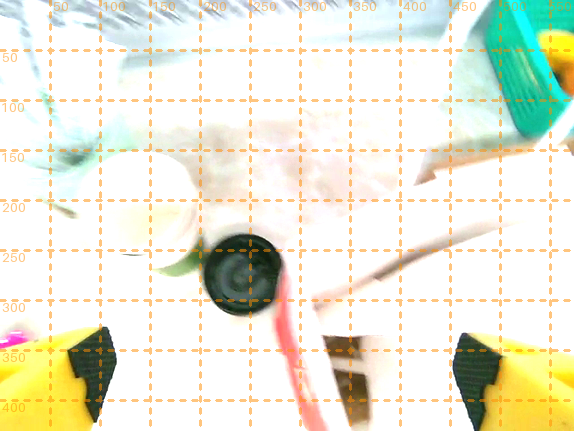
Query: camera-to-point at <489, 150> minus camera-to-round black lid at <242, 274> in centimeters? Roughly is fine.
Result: ~10 centimetres.
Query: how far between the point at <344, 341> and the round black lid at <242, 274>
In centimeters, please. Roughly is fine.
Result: ~13 centimetres.
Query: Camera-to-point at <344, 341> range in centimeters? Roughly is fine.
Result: ~38 centimetres.
